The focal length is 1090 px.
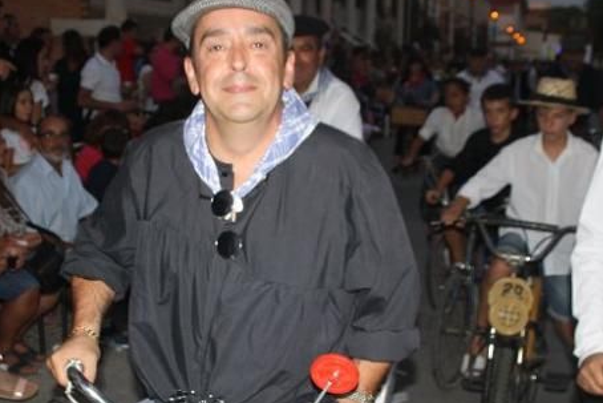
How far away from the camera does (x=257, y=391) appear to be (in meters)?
2.71

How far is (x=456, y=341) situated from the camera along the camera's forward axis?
7.13 m

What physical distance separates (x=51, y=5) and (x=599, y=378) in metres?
17.2

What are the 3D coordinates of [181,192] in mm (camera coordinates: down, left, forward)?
(-24, 314, 2827)

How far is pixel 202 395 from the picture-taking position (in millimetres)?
2704

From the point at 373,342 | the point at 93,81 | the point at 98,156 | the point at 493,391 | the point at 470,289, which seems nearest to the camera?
the point at 373,342

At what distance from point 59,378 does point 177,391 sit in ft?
1.11

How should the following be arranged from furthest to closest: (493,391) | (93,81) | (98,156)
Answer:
(93,81) → (98,156) → (493,391)

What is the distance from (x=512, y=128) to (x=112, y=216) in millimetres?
5370

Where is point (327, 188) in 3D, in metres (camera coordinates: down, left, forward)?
(-0.03, -0.07, 2.78)

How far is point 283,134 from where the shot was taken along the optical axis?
2831 mm

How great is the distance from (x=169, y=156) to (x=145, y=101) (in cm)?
1184

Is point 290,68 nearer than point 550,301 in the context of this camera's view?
Yes

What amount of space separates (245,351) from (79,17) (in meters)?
17.1

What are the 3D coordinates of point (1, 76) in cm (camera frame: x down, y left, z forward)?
(-97, 232, 842)

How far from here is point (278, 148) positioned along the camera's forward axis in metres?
2.81

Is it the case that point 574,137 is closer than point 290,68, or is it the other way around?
point 290,68

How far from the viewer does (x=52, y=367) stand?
2.59m

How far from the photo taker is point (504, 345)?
5541mm

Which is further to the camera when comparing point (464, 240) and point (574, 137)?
point (464, 240)

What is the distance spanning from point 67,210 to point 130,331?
4957 mm

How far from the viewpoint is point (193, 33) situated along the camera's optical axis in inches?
112

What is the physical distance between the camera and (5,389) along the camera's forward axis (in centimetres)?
640
